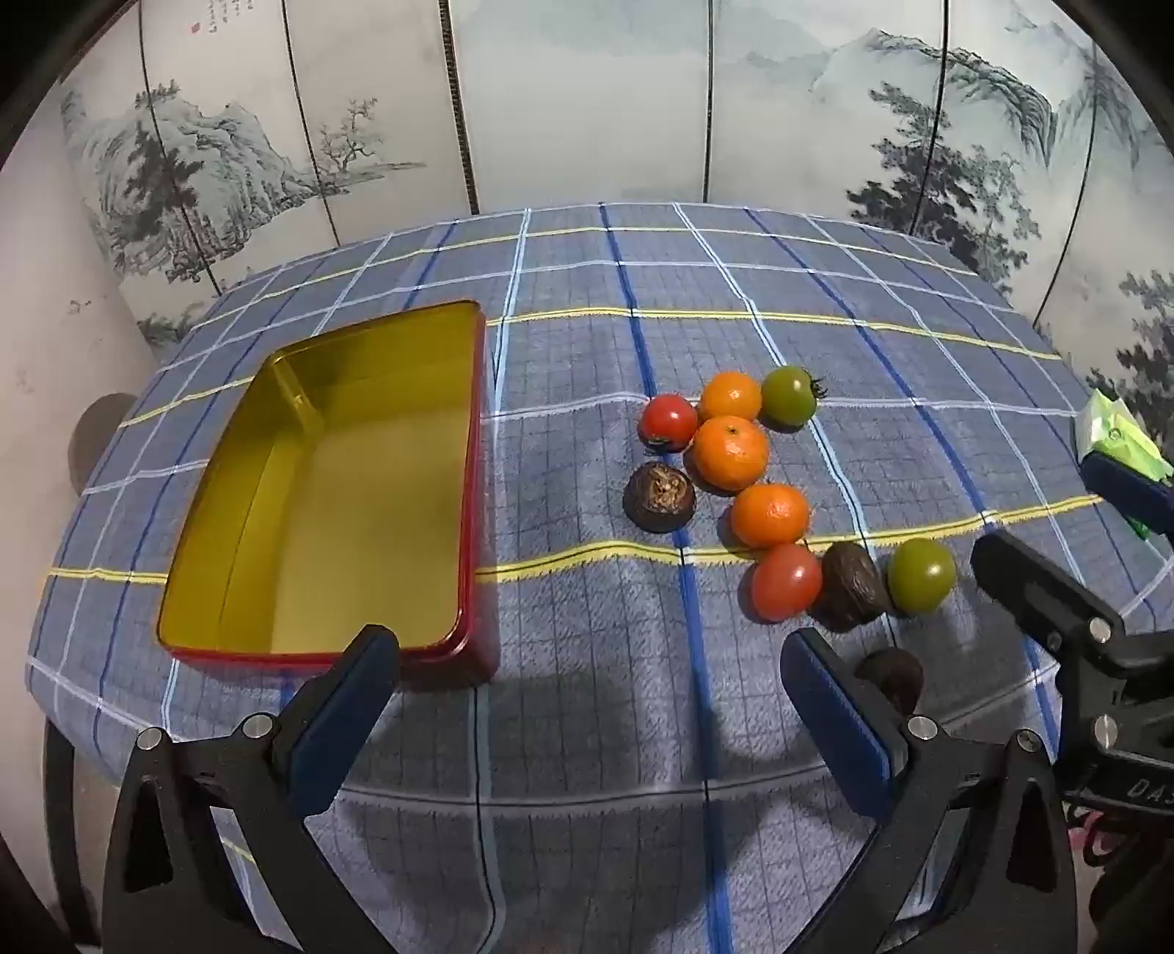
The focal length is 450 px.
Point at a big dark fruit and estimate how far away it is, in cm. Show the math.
Location: (658, 494)
Edges: (627, 482), (692, 515)
Span in pixels = sqrt((692 - 627)^2 + (515 - 482)^2) = 73 px
Real span ≈ 3.5 cm
Distance = focal length * real span / span in pixels = 450 * 3.5 / 73 = 21.6 cm
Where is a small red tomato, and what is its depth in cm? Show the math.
Location: (670, 419)
Edges: (655, 448), (681, 396)
Span in pixels = sqrt((681 - 655)^2 + (448 - 396)^2) = 58 px
Real span ≈ 3.2 cm
Distance = focal length * real span / span in pixels = 450 * 3.2 / 58 = 24.8 cm
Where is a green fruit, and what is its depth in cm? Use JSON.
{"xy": [923, 574], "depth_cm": 16.2}
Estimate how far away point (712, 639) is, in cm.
18.4
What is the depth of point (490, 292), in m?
0.377
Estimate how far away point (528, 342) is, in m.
0.321
